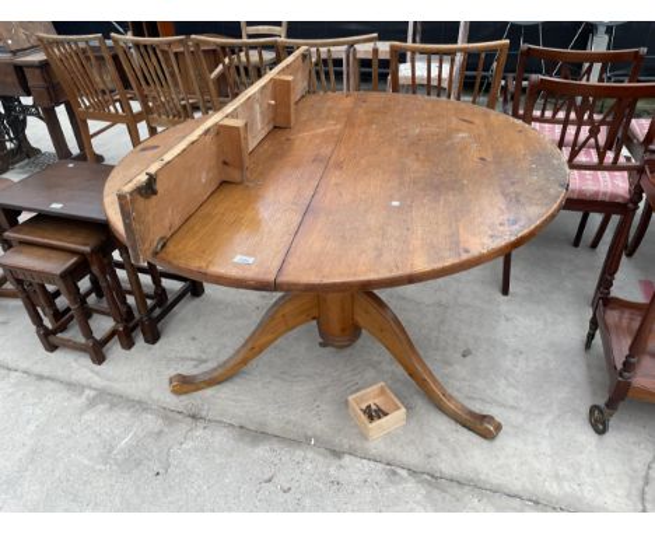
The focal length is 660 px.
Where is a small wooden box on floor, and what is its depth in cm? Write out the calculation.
Pixel: (384, 404)
Opposite edges: (349, 397), (403, 423)
Apparent span = √((403 − 349)² + (423 − 397)²) = 60 px
Real span ≈ 17.3 cm
Distance from the camera = focal length × real span ÷ apparent span = 660 × 17.3 ÷ 60 = 190.3 cm
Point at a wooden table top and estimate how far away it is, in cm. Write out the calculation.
Pixel: (365, 198)
Opposite edges: (114, 227), (567, 168)
Apparent span = √((567 − 114)² + (227 − 168)²) = 457 px
Real span ≈ 107.9 cm
Distance from the camera = focal length × real span ÷ apparent span = 660 × 107.9 ÷ 457 = 155.8 cm
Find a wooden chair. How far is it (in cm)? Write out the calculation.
Pixel: (568, 72)
Opposite edges: (568, 51), (574, 245)
Apparent span = √((574 − 568)² + (245 − 51)²) = 194 px
Real span ≈ 71.8 cm
Distance from the camera = focal length × real span ÷ apparent span = 660 × 71.8 ÷ 194 = 244.3 cm
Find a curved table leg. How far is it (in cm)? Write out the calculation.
Pixel: (255, 342)
Opposite edges: (174, 392), (317, 296)
Apparent span = √((317 − 174)² + (392 − 296)²) = 172 px
Real span ≈ 49.8 cm
Distance from the camera = focal length × real span ÷ apparent span = 660 × 49.8 ÷ 172 = 191.1 cm
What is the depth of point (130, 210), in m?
1.33
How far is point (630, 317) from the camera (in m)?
1.98
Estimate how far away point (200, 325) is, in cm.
229.0
